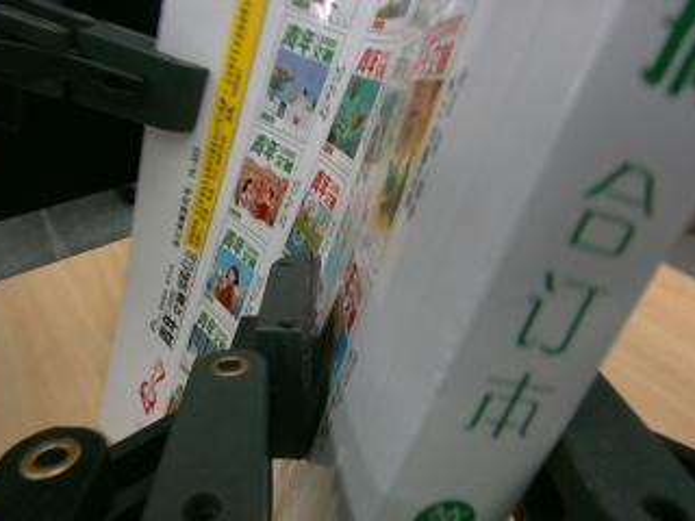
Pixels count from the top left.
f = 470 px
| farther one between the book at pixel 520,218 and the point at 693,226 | point at 693,226 |
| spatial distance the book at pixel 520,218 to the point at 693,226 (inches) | 68 |
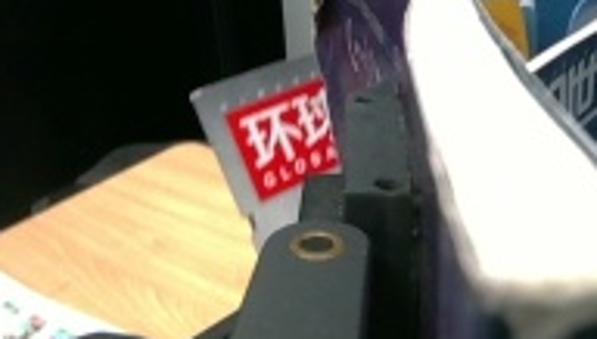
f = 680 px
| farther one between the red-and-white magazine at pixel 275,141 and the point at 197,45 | point at 197,45 |
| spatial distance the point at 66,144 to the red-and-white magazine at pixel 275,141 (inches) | 62 |
